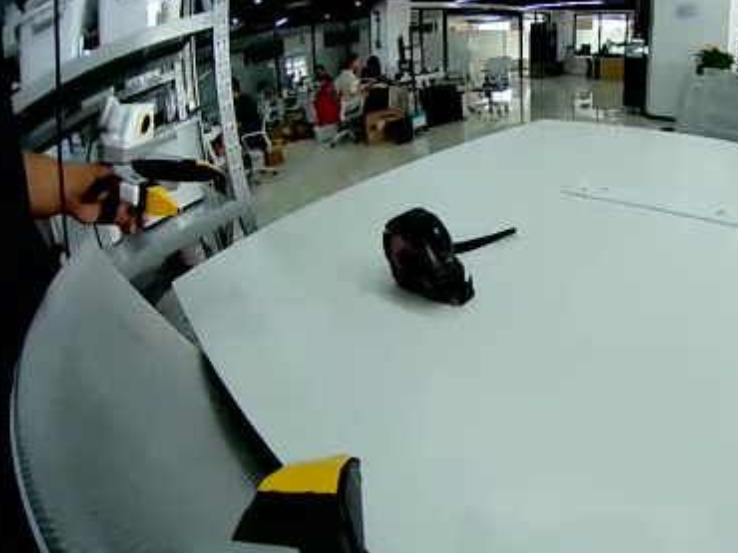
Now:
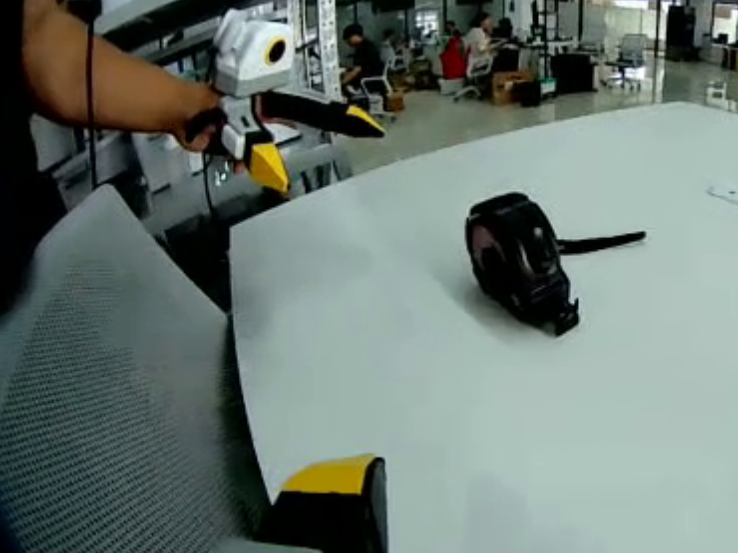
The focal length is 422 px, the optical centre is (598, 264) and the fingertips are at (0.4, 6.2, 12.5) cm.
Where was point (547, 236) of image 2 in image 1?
[444, 234]
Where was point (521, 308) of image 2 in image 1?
[432, 289]
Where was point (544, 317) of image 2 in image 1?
[449, 292]
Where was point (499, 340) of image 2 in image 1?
[419, 316]
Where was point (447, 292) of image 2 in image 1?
[372, 292]
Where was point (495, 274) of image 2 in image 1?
[409, 269]
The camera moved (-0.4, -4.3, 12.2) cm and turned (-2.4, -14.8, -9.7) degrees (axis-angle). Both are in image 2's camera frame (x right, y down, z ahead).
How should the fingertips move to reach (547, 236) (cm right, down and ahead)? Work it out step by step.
Match in image 1: (444, 234)
Lens distortion: too large to triangulate
Estimated depth ≈ 30.6 cm
Right of the camera = (x - centre x) · depth / focal length = (547 - 598) · 30.6 / 422 = -3.7 cm
Down from the camera = (y - centre y) · depth / focal length = (236 - 264) · 30.6 / 422 = -2.0 cm
Offset = (right, down, depth) - fingertips = (-3.7, -2.0, 30.6) - (0.4, 6.2, 12.5) = (-4.1, -8.2, 18.1) cm
Between the fingers? no
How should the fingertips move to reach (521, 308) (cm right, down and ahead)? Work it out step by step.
Match in image 1: (432, 289)
Lens distortion: small
Corrected for the turn = (432, 289) rotated by (2.4, 14.8, 9.7) degrees = (548, 253)
Parallax in y = 253 - 308 = -55 px
Pixels from centre = 253 - 264 = -11 px
Depth = (focal length · move down - pixels from centre · move ahead) / parallax = (422 · (-4.3) - (-11) · 12.2) / (-55) = (-1814.6 - (-134.2)) / (-55) = -1680.4 / (-55) = 30.6 cm
Right of the camera ≈ -5.7 cm
Down from the camera ≈ 3.3 cm
Offset = (right, down, depth) - fingertips = (-5.7, 3.3, 30.6) - (0.4, 6.2, 12.5) = (-6.1, -2.9, 18.1) cm
Between the fingers? no
